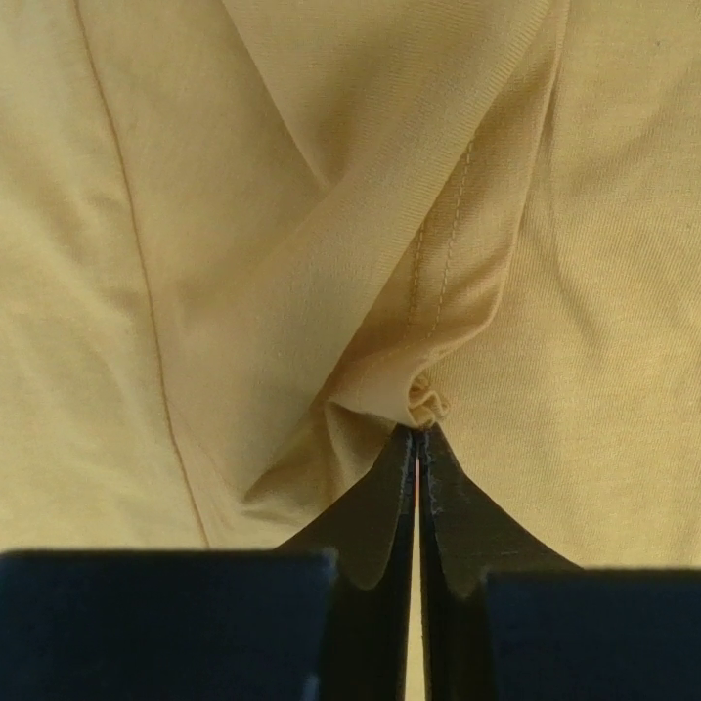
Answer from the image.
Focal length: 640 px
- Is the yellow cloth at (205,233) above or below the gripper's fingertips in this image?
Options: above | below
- above
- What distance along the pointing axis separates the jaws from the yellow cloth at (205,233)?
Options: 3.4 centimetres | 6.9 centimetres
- 3.4 centimetres
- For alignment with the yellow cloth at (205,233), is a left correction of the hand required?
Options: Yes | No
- Yes
